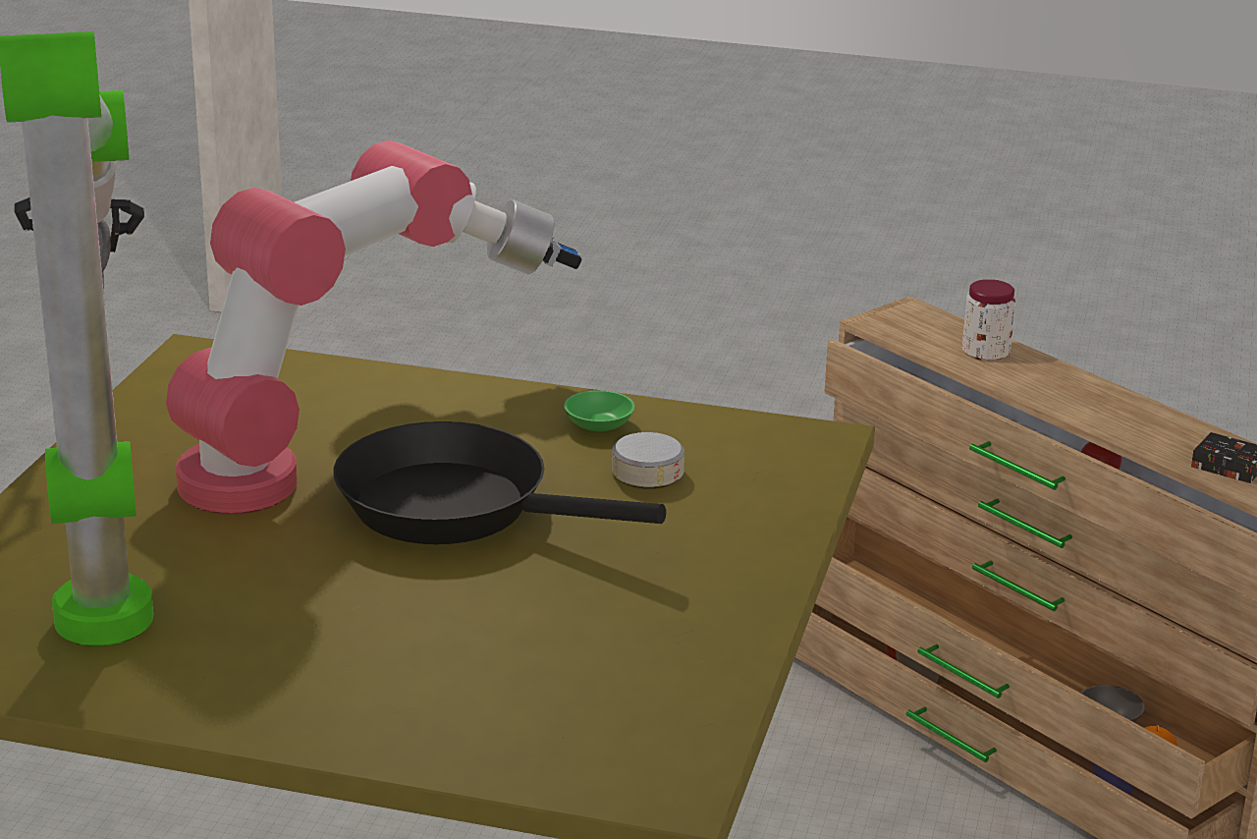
- Work out how far the pan at (457, 483) is from the camera's viewpoint. A rough figure will do.
- 2.7 m, roughly.
- Please tell me the depth of the can at (647, 460) as seen from the camera. A rough figure will do.
- That's 2.7 m.
- camera to the bowl at (599, 410) longer than camera to the surface at (1078, 669)? Yes or no?
- no
- Estimate depth: the surface at (38, 523). A rough figure will do.
- Roughly 2.6 m.
